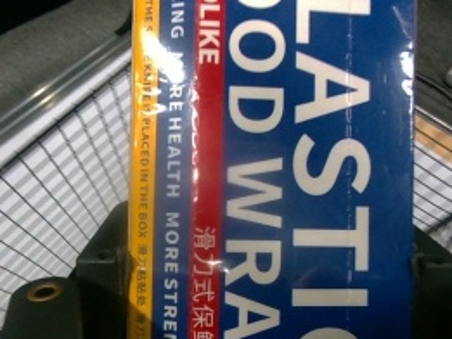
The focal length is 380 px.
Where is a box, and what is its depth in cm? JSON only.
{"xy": [271, 192], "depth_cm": 6.2}
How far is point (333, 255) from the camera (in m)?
0.062
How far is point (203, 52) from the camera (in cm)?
6.1
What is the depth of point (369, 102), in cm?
6.2
